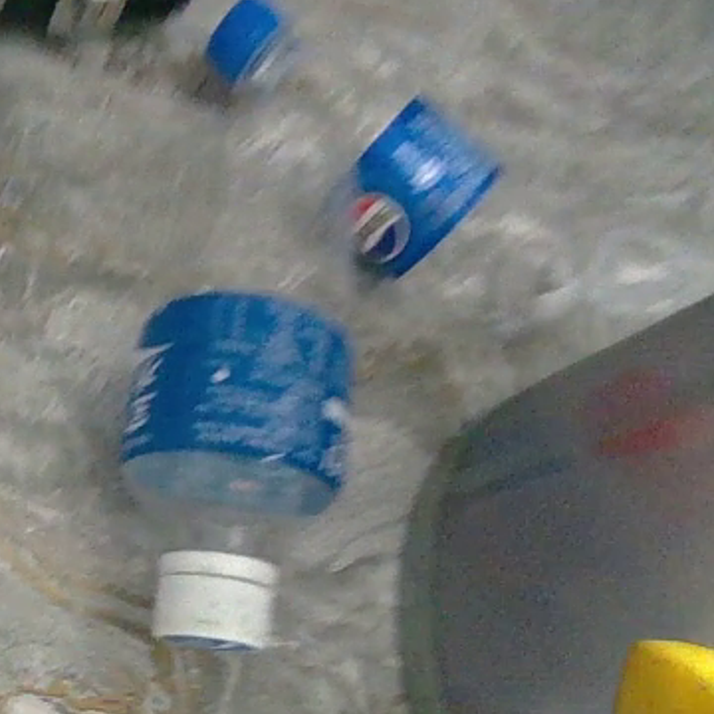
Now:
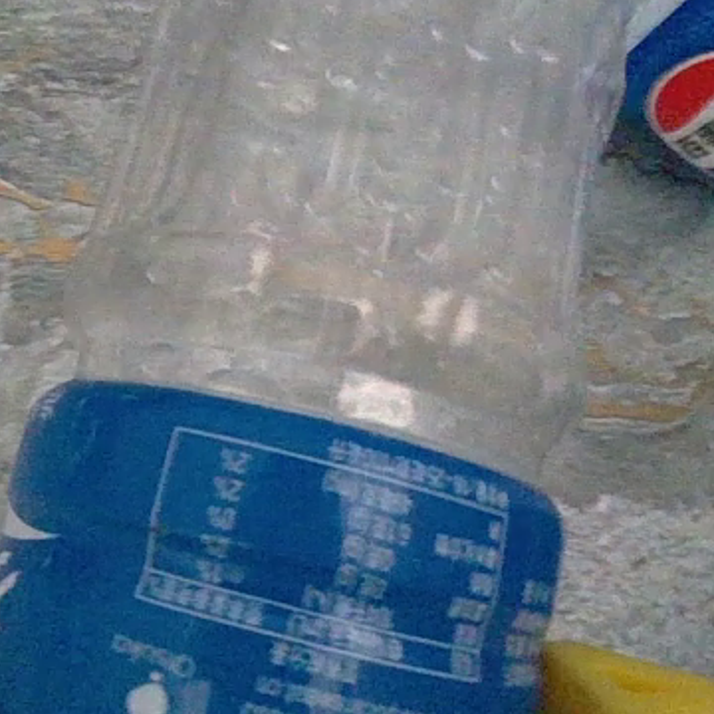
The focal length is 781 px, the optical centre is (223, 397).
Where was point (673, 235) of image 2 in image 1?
[360, 289]
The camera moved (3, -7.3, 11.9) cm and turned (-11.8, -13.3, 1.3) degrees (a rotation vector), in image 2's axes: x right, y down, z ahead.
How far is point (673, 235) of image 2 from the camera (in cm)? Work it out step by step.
Same point in image 1: (360, 289)
Lens distortion: small
With the camera's turn undone = (360, 289) rotated by (11.8, 13.3, -1.3) degrees = (568, 96)
Parallax in y = 96 - 235 = -139 px
Pixels from centre = 96 - 397 = -301 px
Depth = (focal length × move down - pixels from centre × move ahead) / parallax = (781 × (-7.3) - (-301) × 11.9) / (-139) = (-5701.3 - (-3581.9)) / (-139) = -2119.4 / (-139) = 15.2 cm
